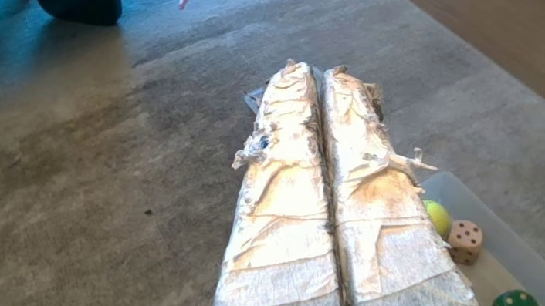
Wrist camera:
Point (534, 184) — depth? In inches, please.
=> 34.7 inches
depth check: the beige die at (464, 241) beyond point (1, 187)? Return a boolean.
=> false
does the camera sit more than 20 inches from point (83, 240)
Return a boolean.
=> true
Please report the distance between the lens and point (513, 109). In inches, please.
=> 39.6 inches
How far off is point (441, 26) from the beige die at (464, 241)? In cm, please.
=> 64.2 centimetres
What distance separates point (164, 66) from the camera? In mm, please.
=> 1147 millimetres
